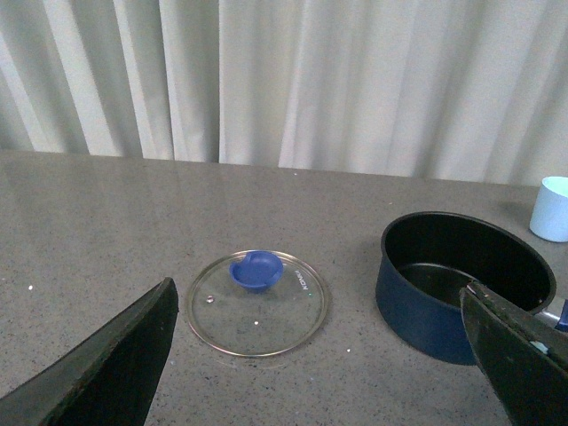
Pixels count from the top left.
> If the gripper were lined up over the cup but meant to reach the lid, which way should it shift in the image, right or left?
left
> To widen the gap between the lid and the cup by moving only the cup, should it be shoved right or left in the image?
right
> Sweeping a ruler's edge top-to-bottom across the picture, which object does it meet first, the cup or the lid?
the cup
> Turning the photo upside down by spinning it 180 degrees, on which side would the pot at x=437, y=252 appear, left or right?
left
